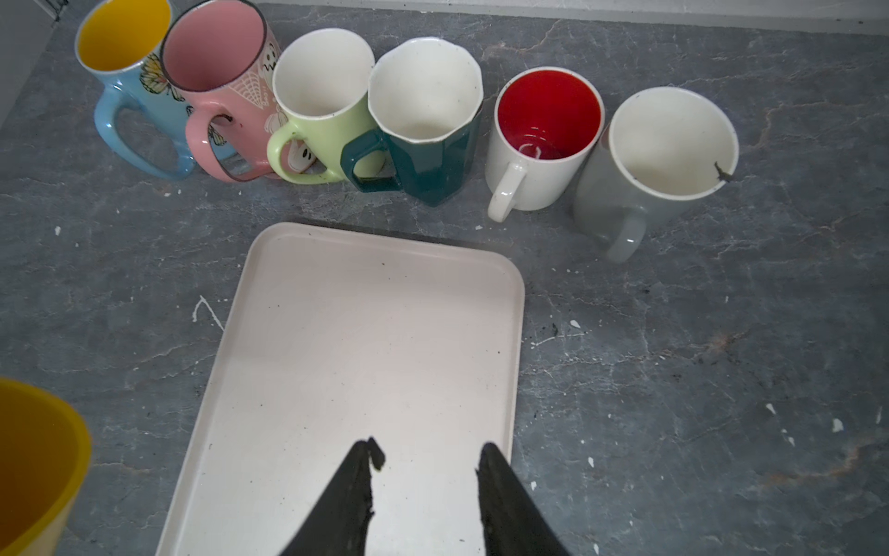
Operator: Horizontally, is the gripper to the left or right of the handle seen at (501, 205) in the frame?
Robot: left
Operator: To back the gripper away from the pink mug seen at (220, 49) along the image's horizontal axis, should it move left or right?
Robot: right
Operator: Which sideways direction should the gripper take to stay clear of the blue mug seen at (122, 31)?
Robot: right
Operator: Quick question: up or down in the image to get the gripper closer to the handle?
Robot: up
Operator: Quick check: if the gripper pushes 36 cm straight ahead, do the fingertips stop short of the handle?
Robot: no
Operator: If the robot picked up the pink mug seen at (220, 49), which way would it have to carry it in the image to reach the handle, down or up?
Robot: down
